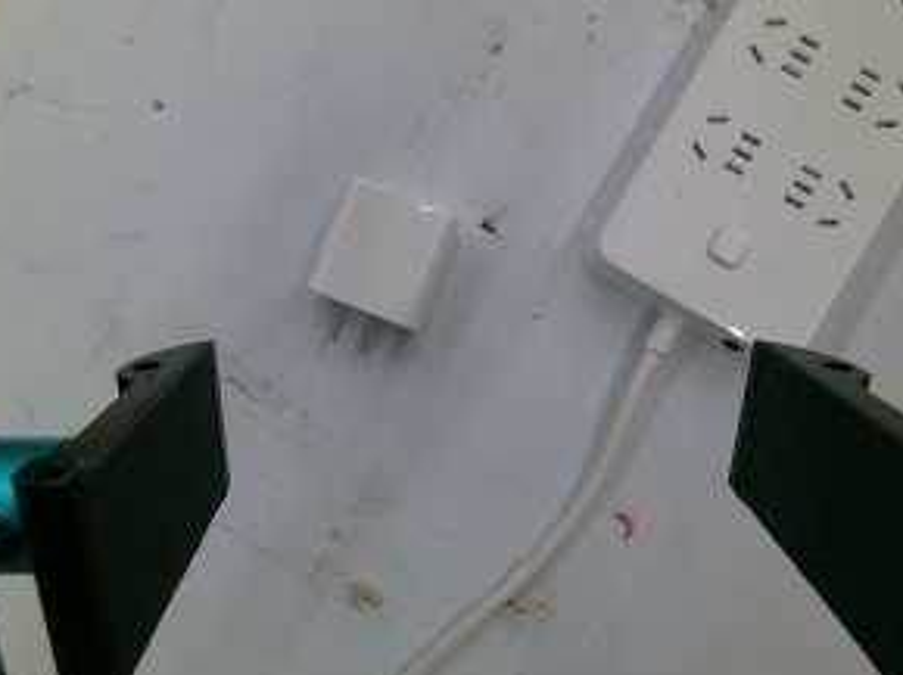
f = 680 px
**Question:** Do you know how wide the charger plug at (x=378, y=256) is? In millimeters, please. Leave out the unit.
**Answer:** 50

**Question:** distance from camera to the power strip at (x=801, y=147)? In millimeters, please. Leave out the unit.
**Answer:** 248

